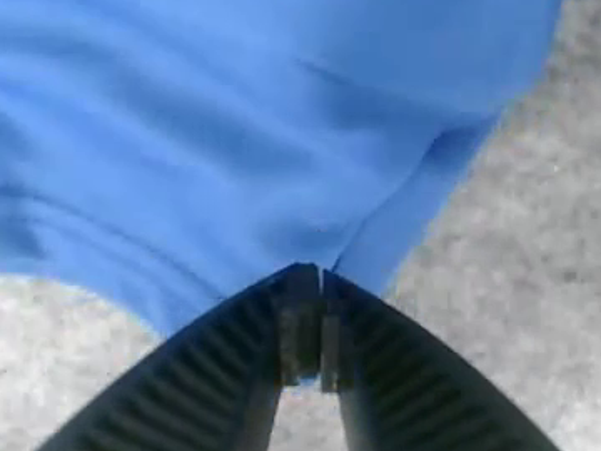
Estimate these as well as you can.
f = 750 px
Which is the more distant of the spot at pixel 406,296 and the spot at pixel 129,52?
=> The spot at pixel 406,296
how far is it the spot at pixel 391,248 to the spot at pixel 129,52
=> 61 millimeters
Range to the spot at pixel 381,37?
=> 118 millimeters
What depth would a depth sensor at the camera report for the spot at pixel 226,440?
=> 96 millimeters
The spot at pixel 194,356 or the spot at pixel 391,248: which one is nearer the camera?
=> The spot at pixel 194,356
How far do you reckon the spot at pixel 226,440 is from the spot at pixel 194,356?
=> 16 millimeters
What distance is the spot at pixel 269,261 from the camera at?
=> 155 millimeters
